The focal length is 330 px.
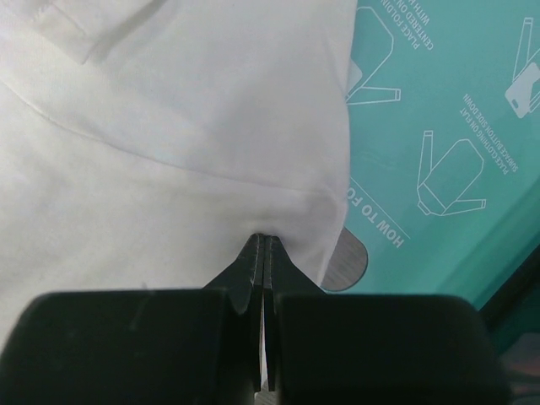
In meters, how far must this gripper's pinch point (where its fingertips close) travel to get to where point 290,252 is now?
0.013

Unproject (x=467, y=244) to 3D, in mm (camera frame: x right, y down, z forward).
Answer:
(109, 24, 183)

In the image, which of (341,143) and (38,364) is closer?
(38,364)

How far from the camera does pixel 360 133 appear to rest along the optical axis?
0.151m

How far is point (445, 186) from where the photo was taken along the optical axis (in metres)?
0.170

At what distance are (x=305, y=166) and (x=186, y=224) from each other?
5.5 centimetres

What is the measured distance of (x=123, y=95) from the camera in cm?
12.1

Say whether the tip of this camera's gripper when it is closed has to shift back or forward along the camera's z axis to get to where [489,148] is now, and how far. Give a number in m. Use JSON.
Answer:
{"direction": "forward", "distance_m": 0.022}

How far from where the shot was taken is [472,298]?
0.195 meters

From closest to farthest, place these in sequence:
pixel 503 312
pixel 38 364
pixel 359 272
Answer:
pixel 38 364, pixel 359 272, pixel 503 312

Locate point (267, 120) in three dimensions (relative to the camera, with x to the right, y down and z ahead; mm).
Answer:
(-2, -33, 134)

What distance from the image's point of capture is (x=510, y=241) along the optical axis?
0.191 meters

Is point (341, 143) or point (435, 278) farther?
point (435, 278)

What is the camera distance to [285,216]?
144mm

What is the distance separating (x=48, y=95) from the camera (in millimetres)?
115

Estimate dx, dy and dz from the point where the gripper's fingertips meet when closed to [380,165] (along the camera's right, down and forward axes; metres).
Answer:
(0.055, -0.035, 0.008)

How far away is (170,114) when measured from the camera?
12.5cm

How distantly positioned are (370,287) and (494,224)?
8.1 cm

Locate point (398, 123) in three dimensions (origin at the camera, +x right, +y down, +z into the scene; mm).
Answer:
(60, -37, 155)

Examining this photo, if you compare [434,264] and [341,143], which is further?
[434,264]

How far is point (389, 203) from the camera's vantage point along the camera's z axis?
164mm

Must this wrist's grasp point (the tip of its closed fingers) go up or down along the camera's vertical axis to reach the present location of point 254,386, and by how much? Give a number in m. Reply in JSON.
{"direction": "down", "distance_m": 0.026}

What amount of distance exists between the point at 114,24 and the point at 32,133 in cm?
4.8

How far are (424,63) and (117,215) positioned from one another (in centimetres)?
14.9

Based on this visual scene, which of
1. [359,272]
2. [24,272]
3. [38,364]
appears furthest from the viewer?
[359,272]

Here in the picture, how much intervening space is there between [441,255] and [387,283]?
3.5 centimetres

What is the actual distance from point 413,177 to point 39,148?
0.161m
